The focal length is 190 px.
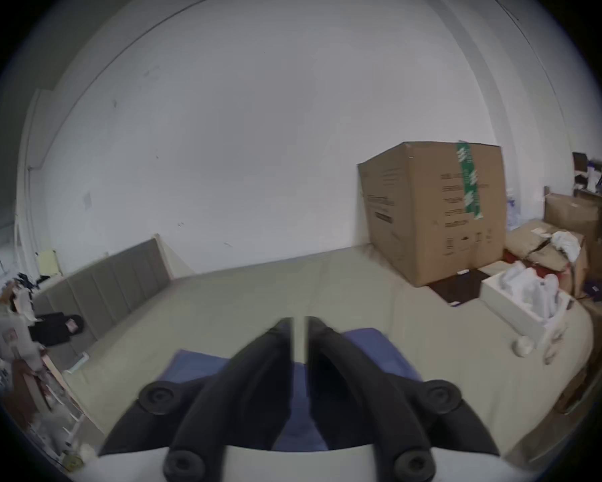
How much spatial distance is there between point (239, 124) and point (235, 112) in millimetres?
95

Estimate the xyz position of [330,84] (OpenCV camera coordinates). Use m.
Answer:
(0.189, -0.989, 0.927)

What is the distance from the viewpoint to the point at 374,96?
0.93 metres

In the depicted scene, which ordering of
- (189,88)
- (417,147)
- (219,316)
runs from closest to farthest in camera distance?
(417,147), (219,316), (189,88)

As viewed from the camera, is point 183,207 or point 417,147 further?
point 183,207

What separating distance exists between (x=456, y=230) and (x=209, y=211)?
51.87 inches

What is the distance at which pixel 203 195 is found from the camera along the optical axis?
112.2 centimetres

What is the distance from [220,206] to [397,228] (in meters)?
1.02

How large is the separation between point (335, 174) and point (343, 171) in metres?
0.05

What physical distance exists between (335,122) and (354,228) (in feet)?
2.19

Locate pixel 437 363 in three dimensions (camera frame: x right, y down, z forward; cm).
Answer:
(30.0, 26.6, 28.6)

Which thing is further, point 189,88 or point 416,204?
point 189,88

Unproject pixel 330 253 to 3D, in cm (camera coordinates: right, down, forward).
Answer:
(18.1, 7.4, 115.7)

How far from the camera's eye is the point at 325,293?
2.361 ft

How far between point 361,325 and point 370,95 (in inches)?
50.09

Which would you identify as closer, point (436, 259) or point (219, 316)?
point (436, 259)

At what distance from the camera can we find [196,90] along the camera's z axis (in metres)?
0.93

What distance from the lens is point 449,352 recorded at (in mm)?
298

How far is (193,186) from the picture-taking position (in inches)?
43.54

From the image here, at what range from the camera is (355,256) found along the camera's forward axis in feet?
3.35

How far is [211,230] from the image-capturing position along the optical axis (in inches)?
46.36

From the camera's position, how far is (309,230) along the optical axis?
45.96 inches

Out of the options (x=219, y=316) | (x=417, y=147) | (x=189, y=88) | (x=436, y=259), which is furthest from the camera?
(x=189, y=88)
